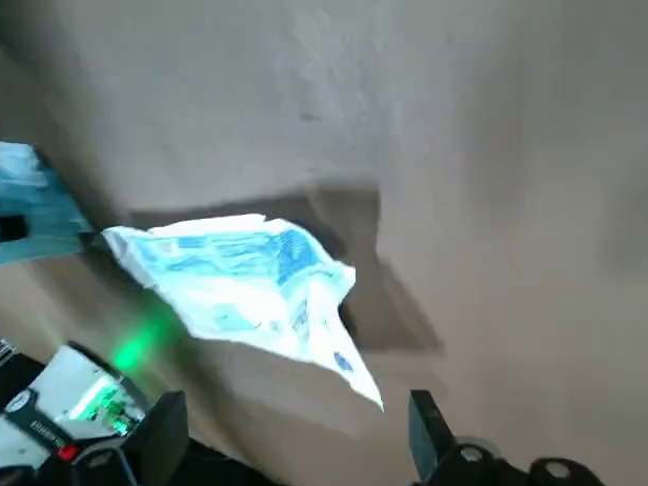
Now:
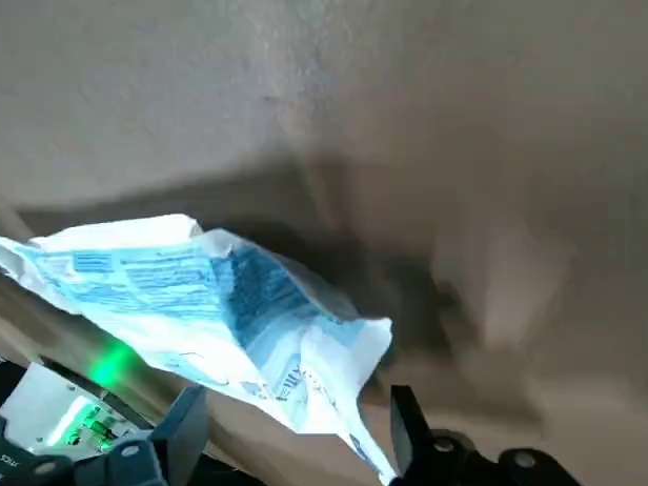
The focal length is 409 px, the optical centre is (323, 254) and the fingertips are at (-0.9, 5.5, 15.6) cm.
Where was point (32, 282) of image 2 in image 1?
[128, 262]
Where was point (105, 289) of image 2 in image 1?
[194, 260]
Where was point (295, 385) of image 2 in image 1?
[299, 322]
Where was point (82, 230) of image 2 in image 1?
[187, 223]
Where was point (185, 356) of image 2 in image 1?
[236, 305]
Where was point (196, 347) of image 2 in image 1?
[244, 298]
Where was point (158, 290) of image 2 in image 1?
[231, 258]
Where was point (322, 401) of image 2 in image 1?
[318, 329]
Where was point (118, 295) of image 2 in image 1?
[201, 263]
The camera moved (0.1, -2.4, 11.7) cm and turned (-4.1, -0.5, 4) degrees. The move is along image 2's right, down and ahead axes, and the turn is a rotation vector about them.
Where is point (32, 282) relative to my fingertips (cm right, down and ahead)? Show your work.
Match in image 1: (128, 262)
Lens distortion: small
With the camera's turn undone = (128, 262) rotated by (4.1, 0.5, -4) degrees = (132, 246)
Shift in x = 132 - 32 = 100 px
Pixels from centre = 132 - 323 = -191 px
Depth = (focal length * move right - pixels from centre * move ahead) / shift = (409 * 0.1 - (-191) * 11.7) / 100 = (40.9 - (-2234.7)) / 100 = 2275.6 / 100 = 22.8 cm
Right of the camera ≈ -16.5 cm
Down from the camera ≈ 1.6 cm
From the fingertips = (right, down, depth) - fingertips = (-16.5, 1.6, 22.8) - (-0.9, 5.5, 15.6) = (-15.6, -3.9, 7.2) cm
Between the fingers? no
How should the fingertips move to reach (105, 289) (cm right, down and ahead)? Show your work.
Match in image 1: (194, 260)
Lens distortion: small
With the camera's turn undone = (194, 260) rotated by (4.1, 0.5, -4) degrees = (198, 240)
Shift in x = 198 - 105 = 93 px
Pixels from centre = 198 - 323 = -125 px
Depth = (focal length * move right - pixels from centre * move ahead) / shift = (409 * 0.1 - (-125) * 11.7) / 93 = (40.9 - (-1462.5)) / 93 = 1503.4 / 93 = 16.2 cm
Right of the camera = (x - centre x) * depth / focal length = (105 - 323) * 16.2 / 409 = -8.6 cm
Down from the camera = (y - centre y) * depth / focal length = (289 - 254) * 16.2 / 409 = 1.4 cm
From the fingertips = (right, down, depth) - fingertips = (-8.6, 1.4, 16.2) - (-0.9, 5.5, 15.6) = (-7.7, -4.1, 0.6) cm
Between the fingers? no
